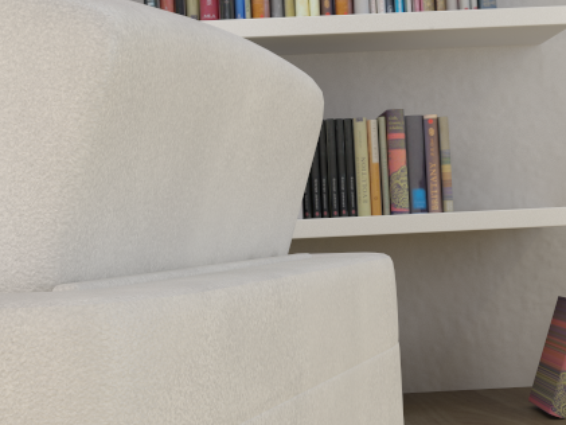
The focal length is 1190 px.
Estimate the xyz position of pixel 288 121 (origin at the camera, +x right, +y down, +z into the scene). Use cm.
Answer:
(1, -11, 140)

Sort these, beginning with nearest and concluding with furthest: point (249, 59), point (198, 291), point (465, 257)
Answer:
point (198, 291), point (249, 59), point (465, 257)

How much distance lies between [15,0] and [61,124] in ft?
0.37

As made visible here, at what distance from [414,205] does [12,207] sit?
1893mm

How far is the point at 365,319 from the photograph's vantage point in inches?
53.5

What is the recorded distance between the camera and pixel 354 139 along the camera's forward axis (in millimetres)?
2787

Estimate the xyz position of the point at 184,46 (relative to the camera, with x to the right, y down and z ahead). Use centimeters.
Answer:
(-9, -15, 108)

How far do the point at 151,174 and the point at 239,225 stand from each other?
0.27 meters

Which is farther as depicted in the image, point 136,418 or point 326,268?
point 326,268

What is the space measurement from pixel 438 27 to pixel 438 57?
46 cm

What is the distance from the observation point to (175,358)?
0.88m

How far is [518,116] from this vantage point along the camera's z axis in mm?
3190

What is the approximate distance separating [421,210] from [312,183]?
262 millimetres

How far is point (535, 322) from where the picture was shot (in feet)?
10.5

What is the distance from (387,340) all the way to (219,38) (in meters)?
0.48

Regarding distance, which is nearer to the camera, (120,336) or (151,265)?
(120,336)

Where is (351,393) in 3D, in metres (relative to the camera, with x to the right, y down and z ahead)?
(0.07, 0.19, 1.29)

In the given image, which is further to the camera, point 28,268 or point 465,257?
point 465,257

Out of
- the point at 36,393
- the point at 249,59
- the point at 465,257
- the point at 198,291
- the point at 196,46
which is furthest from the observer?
the point at 465,257

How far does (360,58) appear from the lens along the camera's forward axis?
318 centimetres

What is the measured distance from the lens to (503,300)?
125 inches

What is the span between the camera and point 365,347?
1.35m

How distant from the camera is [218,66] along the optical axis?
1.16 metres
